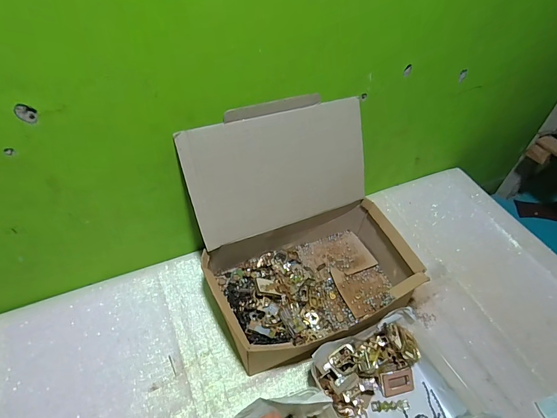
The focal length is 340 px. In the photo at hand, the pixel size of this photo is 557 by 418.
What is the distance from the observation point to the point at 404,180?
82.7cm

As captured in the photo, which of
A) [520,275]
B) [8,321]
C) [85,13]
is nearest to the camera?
[85,13]

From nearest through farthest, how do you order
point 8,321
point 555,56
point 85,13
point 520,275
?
1. point 85,13
2. point 8,321
3. point 520,275
4. point 555,56

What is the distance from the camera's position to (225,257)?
63.7 centimetres

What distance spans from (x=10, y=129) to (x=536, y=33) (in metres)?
0.889

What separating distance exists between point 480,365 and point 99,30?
723 millimetres

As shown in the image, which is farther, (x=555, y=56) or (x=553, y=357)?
(x=555, y=56)

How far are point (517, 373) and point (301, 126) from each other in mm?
554

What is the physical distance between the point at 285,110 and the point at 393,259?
328 mm

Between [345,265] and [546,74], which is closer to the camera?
[345,265]

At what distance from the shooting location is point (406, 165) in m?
0.802

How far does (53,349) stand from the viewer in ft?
1.830

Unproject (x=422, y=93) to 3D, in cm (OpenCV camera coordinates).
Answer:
(28.6, -22.6, 66.4)

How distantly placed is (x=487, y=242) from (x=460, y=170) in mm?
223

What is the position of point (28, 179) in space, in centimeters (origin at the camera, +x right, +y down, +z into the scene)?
(-32.0, -3.6, 45.7)

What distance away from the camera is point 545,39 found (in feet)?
2.257

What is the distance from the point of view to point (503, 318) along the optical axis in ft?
1.967

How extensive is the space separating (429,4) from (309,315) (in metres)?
0.528

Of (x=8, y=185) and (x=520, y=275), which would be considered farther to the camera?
(x=520, y=275)

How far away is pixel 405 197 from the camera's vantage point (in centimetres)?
80.5

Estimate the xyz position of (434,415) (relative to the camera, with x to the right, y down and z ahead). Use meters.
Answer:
(0.237, 0.313, 0.487)

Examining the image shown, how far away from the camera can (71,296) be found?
2.062ft

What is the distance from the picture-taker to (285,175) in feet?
1.888
